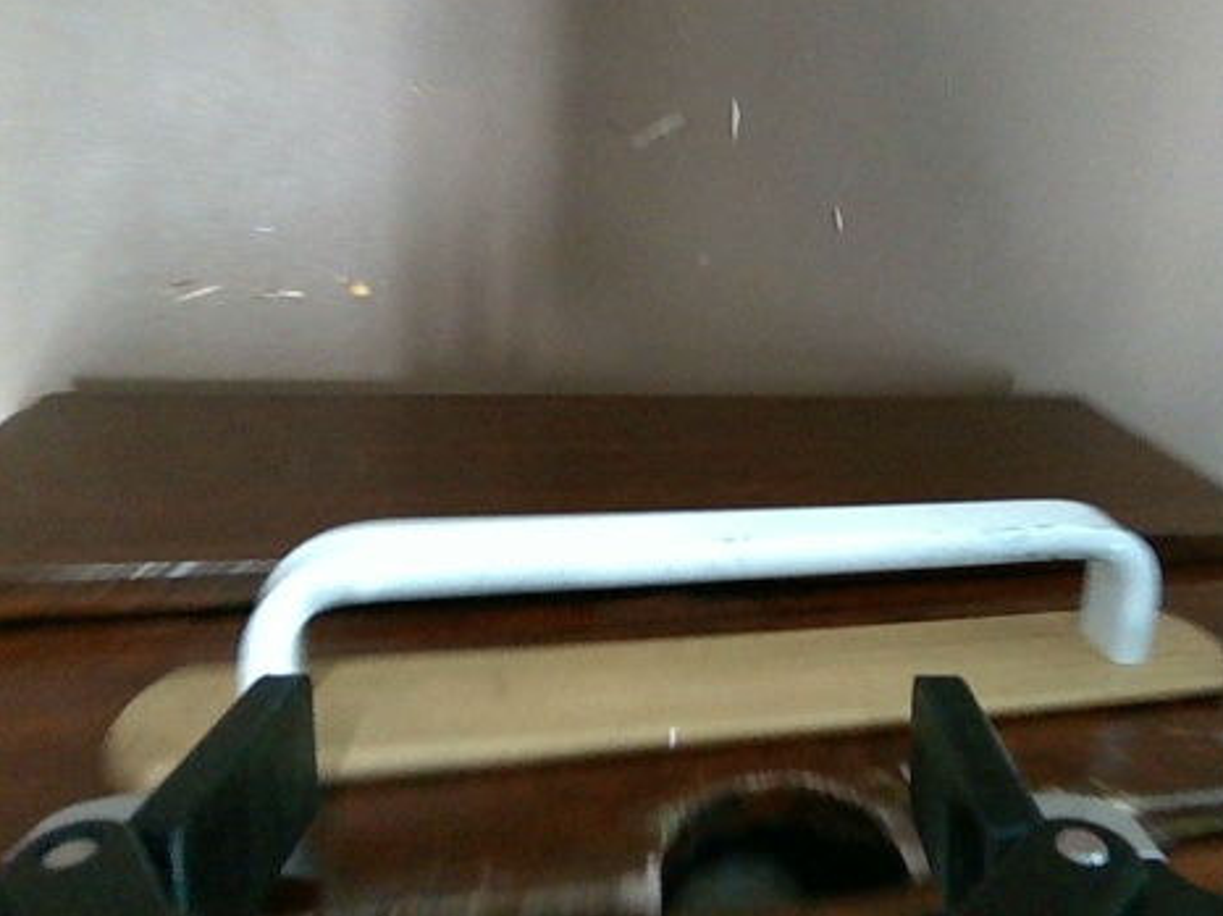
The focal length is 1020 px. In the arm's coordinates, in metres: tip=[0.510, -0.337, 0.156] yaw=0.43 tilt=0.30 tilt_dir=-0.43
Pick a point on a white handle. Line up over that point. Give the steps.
White handle: at (426, 557)
Where the gripper would land: (565, 485)
Gap right in the picture ~ -0.028 m
Gap up in the picture ~ 0.024 m (measured in the arm's xy plane; from this camera angle, the point appears below the landing spot)
Picture right, in the arm's axes = (cos(yaw), sin(yaw)) = (cos(0.43), sin(0.43)) = (0.909, 0.417)
Picture up, in the arm's axes = (-sin(yaw), cos(yaw)) = (-0.417, 0.909)
Move = gap right * picture right + gap up * picture up = -0.028 * (0.909, 0.417) + 0.024 * (-0.417, 0.909) = (-0.035, 0.010) m
Goal = tip + move = (0.510, -0.337) + (-0.035, 0.010) = (0.475, -0.327) m
Distance to move = sqrt((-0.035)**2 + 0.010**2) = 0.036 m
Lined up already (within 0.02 m)? 0.036 >= 0.02, so no
